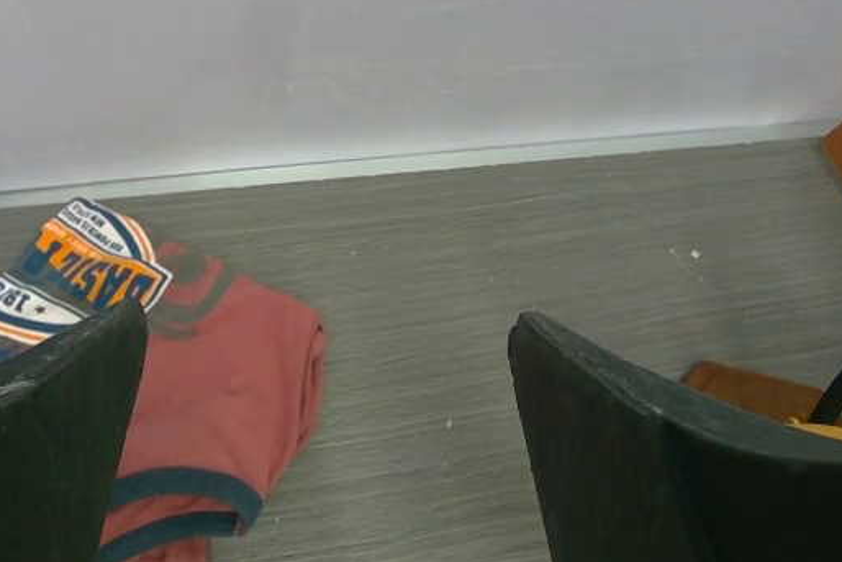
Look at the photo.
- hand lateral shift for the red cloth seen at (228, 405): 66 mm left.
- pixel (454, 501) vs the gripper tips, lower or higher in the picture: Lower.
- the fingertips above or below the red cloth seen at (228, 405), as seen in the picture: Above.
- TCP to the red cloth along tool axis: 99 mm.
